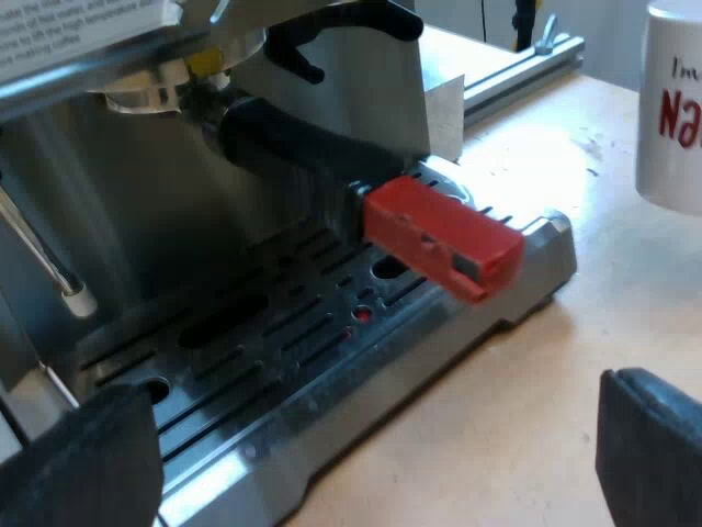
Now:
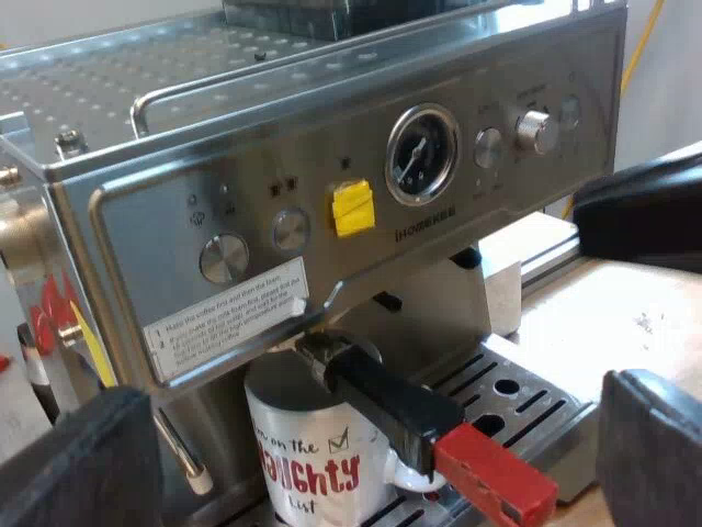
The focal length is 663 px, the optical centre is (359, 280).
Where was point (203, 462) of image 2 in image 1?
[82, 279]
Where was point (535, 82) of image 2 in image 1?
out of view
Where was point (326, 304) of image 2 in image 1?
[213, 19]
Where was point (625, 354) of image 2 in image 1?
[573, 180]
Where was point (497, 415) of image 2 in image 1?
hidden
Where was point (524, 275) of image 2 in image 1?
[467, 100]
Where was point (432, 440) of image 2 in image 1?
[361, 192]
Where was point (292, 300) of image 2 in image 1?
[160, 2]
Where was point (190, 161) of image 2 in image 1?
out of view
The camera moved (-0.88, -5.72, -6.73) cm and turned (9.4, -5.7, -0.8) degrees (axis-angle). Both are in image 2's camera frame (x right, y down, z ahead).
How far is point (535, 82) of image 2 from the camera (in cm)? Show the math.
In image 1: out of view, so can't triangulate
Depth by eye ~ 33.3 cm
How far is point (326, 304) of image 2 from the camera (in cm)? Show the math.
In image 1: (213, 19)
Lens distortion: small
Without the rotation = (213, 19) rotated by (-9.4, 5.7, 0.8) degrees = (289, 140)
Parallax in y = 140 - 304 = -164 px
Pixels from centre = 140 - 280 = -140 px
Depth = (focal length * move down - pixels from centre * move ahead) / parallax = (663 * (-5.72) - (-140) * (-6.73)) / (-164) = (-3792.36 - 942.2) / (-164) = -4734.56 / (-164) = 28.9 cm
